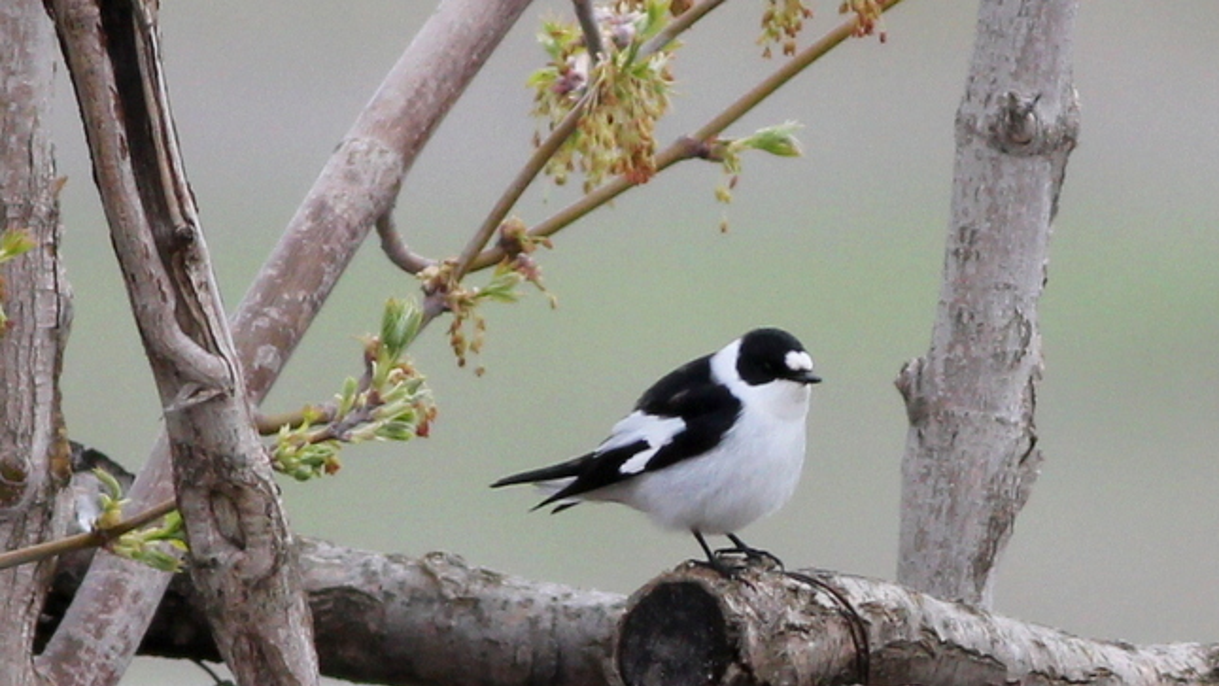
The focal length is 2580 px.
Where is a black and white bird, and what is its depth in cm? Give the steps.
Position in the image: (702, 443)
Edges: (535, 507), (819, 378)
Apparent span = √((819 - 535)² + (507 - 378)²) = 312 px
Actual span ≈ 12.6 cm
Depth = focal length × actual span / apparent span = 2580 × 12.6 / 312 = 104.2 cm
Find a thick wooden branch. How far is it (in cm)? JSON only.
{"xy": [1064, 669], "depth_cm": 84.3}
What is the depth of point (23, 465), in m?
0.880
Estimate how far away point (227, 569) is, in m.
0.831
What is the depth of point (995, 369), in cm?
97.7
